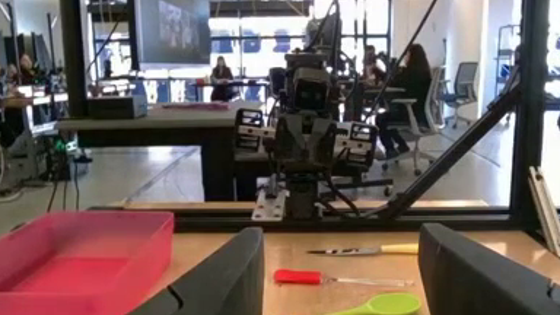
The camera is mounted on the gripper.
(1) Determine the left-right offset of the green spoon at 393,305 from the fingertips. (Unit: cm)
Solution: 9.7cm to the right
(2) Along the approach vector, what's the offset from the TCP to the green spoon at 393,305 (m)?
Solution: 0.335m
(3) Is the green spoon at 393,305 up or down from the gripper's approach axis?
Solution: down
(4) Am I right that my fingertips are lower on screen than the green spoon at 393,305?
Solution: no
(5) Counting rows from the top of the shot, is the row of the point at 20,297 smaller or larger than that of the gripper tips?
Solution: larger
